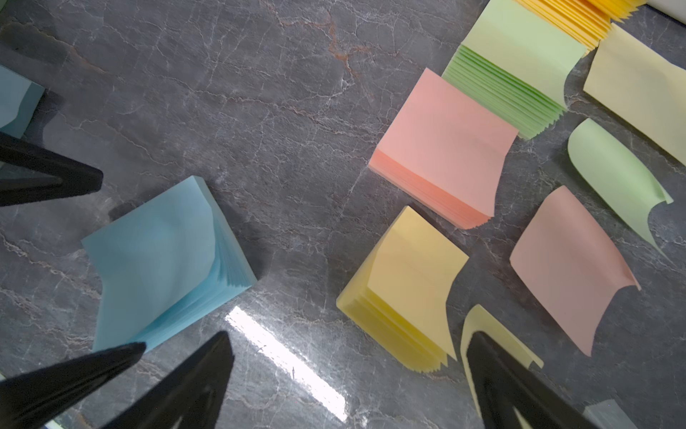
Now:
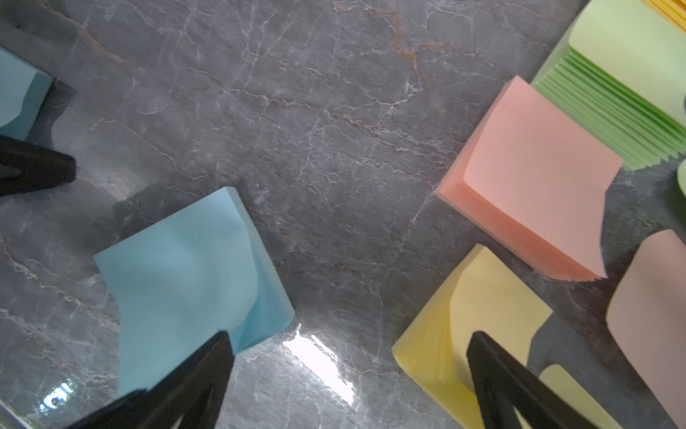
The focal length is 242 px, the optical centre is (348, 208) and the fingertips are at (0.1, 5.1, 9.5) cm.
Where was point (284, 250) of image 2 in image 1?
[242, 220]
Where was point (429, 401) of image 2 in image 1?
[371, 344]
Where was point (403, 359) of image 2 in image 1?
[347, 309]
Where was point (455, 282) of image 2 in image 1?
[383, 239]
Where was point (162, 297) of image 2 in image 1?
[139, 266]
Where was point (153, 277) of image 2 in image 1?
[133, 252]
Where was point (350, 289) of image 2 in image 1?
[299, 251]
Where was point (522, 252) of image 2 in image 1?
[440, 209]
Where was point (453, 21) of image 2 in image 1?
[378, 29]
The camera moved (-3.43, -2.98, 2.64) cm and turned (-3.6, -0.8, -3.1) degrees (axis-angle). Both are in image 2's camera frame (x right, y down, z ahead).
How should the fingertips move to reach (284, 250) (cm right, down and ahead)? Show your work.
Same point in image 1: (242, 220)
Lens distortion: small
Corrected for the turn = (242, 220) rotated by (3.6, 0.8, 3.1) degrees = (246, 199)
Parallax in y = 199 - 250 = -51 px
Pixels from centre = 199 - 208 = -9 px
Depth = (focal length × move down - pixels from centre × move ahead) / parallax = (242 × (-2.98) - (-9) × 2.64) / (-51) = (-721.16 - (-23.76)) / (-51) = -697.4 / (-51) = 13.7 cm
Right of the camera ≈ -3.7 cm
Down from the camera ≈ 2.2 cm
Offset = (right, down, depth) - fingertips = (-3.7, 2.2, 13.7) - (0.1, 5.1, 9.5) = (-3.8, -2.9, 4.2) cm
Is that point where the fingertips would close? no
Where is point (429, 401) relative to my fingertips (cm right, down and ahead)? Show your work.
Same point in image 1: (371, 344)
Lens distortion: small
Corrected for the turn = (371, 344) rotated by (3.6, 0.8, 3.1) degrees = (367, 326)
Parallax in y = 326 - 401 = -75 px
Pixels from centre = 326 - 208 = 118 px
Depth = (focal length × move down - pixels from centre × move ahead) / parallax = (242 × (-2.98) - 118 × 2.64) / (-75) = (-721.16 - 311.52) / (-75) = -1032.68 / (-75) = 13.8 cm
Right of the camera ≈ 4.6 cm
Down from the camera ≈ 10.3 cm
Offset = (right, down, depth) - fingertips = (4.6, 10.3, 13.8) - (0.1, 5.1, 9.5) = (4.5, 5.2, 4.3) cm
Is that point where the fingertips would close? no
